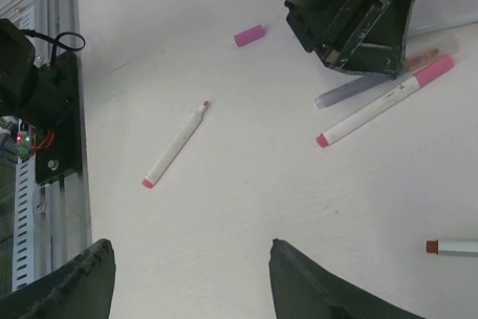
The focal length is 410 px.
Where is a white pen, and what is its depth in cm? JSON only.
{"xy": [196, 119], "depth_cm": 43.1}
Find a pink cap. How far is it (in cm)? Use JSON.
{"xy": [442, 65], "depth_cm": 32.9}
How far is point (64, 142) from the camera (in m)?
0.515
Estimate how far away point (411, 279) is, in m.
0.297
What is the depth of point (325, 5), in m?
0.267
